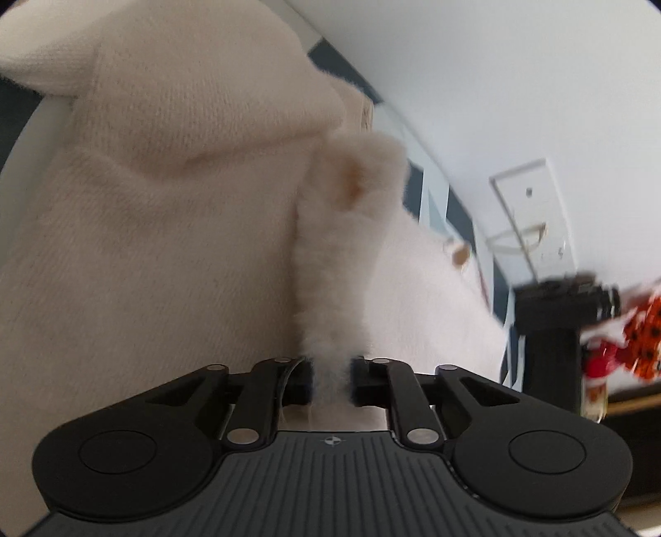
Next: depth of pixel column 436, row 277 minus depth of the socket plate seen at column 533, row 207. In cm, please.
Roughly -12.8 cm.
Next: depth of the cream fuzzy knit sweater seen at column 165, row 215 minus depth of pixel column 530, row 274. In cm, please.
Roughly -41.5 cm.
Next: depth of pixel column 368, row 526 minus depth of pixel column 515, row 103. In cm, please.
Roughly -25.1 cm.
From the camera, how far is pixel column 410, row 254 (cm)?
Roughly 25.8 cm.
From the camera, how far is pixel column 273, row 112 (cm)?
Roughly 15.0 cm.
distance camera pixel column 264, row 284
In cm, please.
Roughly 15.4 cm.
